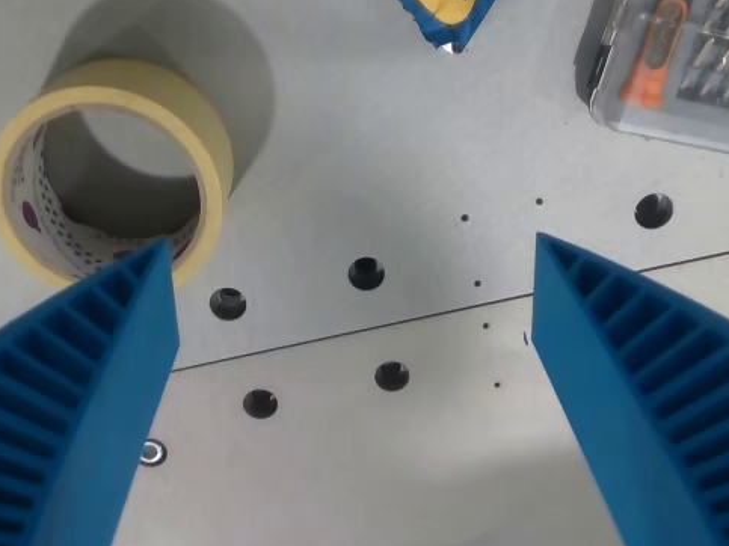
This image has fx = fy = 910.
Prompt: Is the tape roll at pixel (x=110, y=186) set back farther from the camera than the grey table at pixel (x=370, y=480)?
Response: no

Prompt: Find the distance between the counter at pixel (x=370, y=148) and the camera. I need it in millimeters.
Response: around 419mm

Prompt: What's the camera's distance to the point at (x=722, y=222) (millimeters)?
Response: around 439mm

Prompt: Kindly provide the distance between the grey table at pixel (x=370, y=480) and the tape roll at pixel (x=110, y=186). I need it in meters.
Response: around 0.210m

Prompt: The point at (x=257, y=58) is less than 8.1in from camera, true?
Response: no

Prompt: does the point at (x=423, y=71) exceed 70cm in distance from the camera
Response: no

